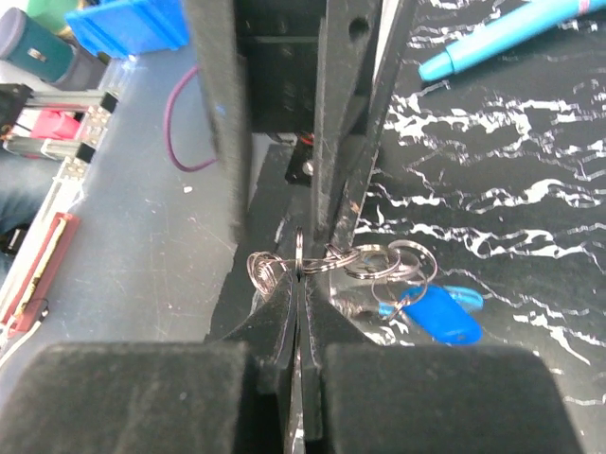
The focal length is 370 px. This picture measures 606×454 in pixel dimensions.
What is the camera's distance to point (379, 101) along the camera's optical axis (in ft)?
1.567

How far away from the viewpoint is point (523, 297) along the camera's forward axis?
0.345 m

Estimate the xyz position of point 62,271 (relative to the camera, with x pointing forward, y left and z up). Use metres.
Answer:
(0.617, 0.405, -0.069)

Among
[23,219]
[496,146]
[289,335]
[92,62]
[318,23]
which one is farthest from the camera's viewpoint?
[92,62]

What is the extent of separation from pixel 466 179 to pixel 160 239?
0.423m

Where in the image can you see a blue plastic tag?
(440, 314)

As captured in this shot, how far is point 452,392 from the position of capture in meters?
0.031

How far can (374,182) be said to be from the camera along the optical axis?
0.444 meters

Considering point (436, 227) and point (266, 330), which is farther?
point (436, 227)

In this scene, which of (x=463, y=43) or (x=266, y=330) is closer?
(x=266, y=330)

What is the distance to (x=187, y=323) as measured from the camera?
0.484 m

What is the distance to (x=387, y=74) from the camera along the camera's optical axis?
48.6 centimetres

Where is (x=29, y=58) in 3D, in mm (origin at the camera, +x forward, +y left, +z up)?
(1673, 1247, 787)

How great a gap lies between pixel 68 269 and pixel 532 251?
0.666 m

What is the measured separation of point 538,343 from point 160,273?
0.463 metres

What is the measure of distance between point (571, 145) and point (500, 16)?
0.193m

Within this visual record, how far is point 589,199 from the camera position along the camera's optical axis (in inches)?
13.75

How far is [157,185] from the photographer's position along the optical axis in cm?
59.2
